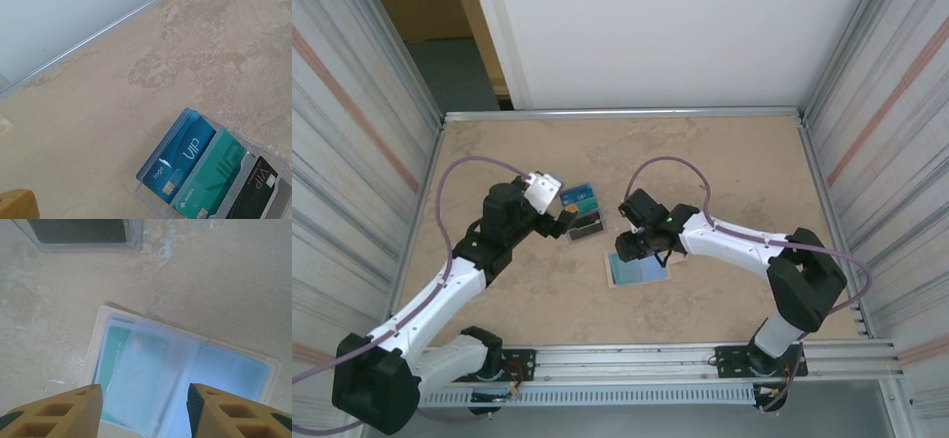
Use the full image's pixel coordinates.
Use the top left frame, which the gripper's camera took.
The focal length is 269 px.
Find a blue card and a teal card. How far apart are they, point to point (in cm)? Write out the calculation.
Blue card: at (182, 153), depth ≈ 25.4 cm
Teal card: at (212, 177), depth ≈ 24.4 cm
Difference in the image plane ≈ 3.4 cm
Depth difference = 25.4 - 24.4 = 1.0 cm
Straight-line distance = √(difference in the image plane² + depth difference²) = √(3.4² + 1.0²) = 3.5 cm
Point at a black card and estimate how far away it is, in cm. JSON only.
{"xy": [247, 208], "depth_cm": 22.8}
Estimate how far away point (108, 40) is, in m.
0.50
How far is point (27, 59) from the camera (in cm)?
57.2
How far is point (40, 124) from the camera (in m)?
0.41
